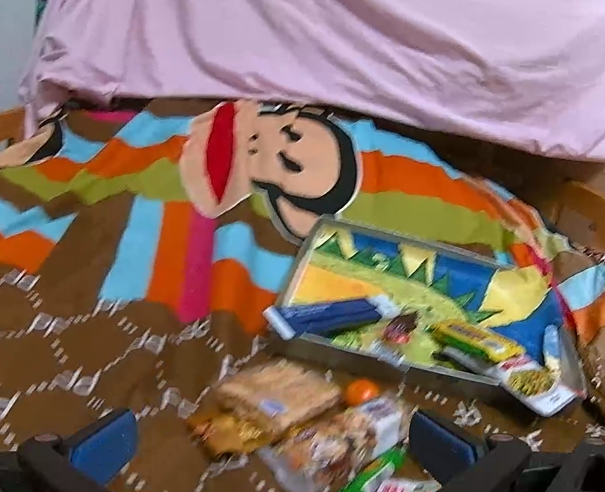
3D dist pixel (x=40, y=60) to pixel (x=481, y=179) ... 92.3 centimetres
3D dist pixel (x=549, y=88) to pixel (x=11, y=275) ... 88.9 centimetres
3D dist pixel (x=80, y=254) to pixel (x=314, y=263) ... 29.3 centimetres
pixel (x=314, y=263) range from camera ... 56.0 centimetres
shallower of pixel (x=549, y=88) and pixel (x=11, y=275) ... Pixel (x=11, y=275)
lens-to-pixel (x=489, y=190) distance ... 75.4 centimetres
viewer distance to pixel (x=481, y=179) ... 82.1 centimetres
